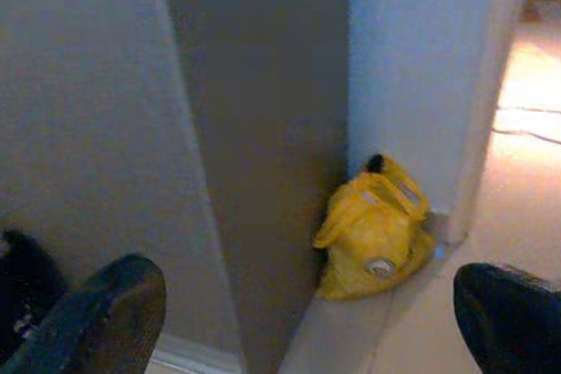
Query: Tell me the distance from the camera to the yellow bag.
1. 42.9 cm
2. 90.7 cm
Result: 2. 90.7 cm
Query: Hey, how wide's the yellow bag?
1. 27.7 cm
2. 40.7 cm
3. 18.8 cm
Result: 1. 27.7 cm
